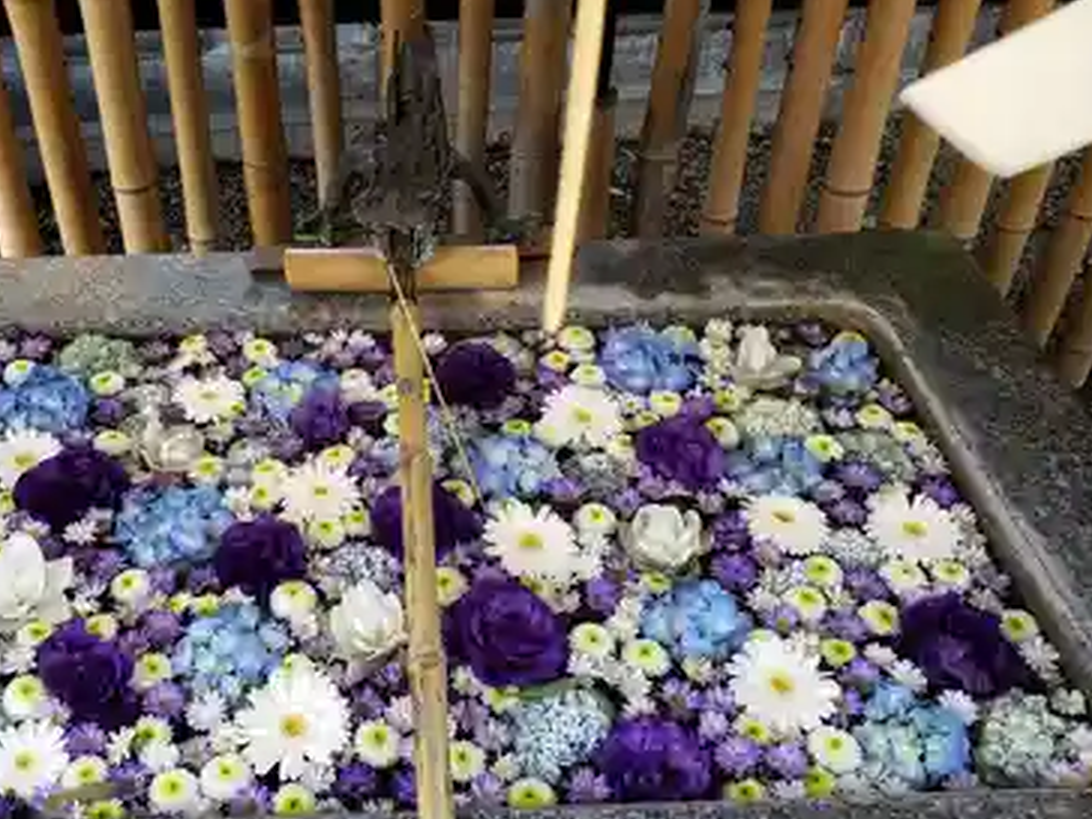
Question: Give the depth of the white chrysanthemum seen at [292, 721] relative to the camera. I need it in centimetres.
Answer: Roughly 101 centimetres.

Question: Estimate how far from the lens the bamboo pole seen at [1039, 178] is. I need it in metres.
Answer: Roughly 1.69 metres.

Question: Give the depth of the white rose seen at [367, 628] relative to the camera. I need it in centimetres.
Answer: Roughly 105 centimetres.

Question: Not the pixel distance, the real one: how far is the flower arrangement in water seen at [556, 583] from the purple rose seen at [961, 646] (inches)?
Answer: Roughly 10 inches.

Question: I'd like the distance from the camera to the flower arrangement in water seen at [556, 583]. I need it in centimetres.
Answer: Roughly 110 centimetres.

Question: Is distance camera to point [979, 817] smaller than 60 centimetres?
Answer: Nope.

